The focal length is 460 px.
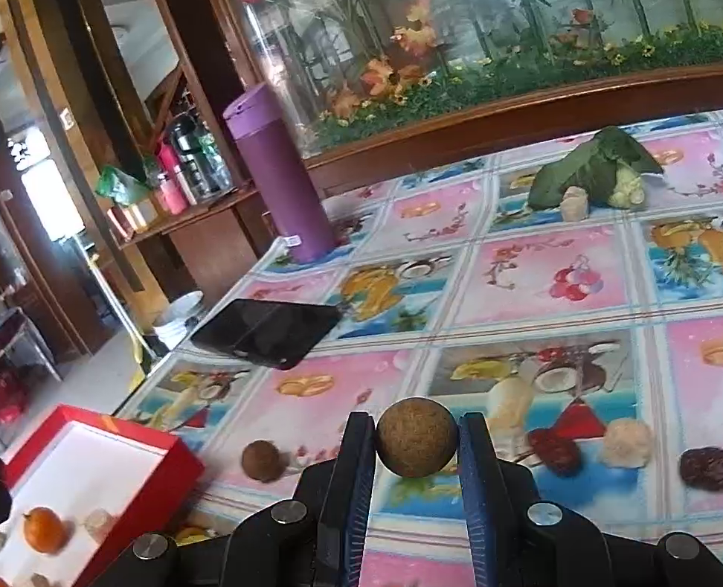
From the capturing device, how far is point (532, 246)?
1.216ft

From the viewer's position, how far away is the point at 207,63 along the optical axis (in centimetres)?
150.3

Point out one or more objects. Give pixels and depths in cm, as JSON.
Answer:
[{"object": "pale chunk", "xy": [628, 444], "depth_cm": 16.2}, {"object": "round brown longan", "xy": [416, 437], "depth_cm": 11.3}]

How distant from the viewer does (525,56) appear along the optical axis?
1.126 metres

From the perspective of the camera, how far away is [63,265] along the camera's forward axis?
3225mm

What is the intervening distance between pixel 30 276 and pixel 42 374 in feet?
3.111

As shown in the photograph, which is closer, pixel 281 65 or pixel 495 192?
pixel 495 192

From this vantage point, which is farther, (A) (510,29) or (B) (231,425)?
(A) (510,29)

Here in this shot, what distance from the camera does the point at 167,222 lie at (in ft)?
5.764

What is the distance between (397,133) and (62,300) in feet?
10.570

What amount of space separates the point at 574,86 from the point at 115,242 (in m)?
2.120

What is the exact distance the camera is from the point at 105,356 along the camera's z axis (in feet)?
10.323

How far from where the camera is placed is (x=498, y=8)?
1.071m

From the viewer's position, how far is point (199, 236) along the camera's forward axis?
1680 millimetres

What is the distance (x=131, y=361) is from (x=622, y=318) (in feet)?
10.198

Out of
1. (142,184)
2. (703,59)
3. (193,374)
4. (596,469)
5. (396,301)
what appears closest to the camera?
(596,469)

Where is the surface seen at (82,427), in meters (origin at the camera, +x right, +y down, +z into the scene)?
(-0.289, 0.132, 0.390)

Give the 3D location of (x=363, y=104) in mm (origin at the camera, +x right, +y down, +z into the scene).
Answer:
(-4, -600, 1372)
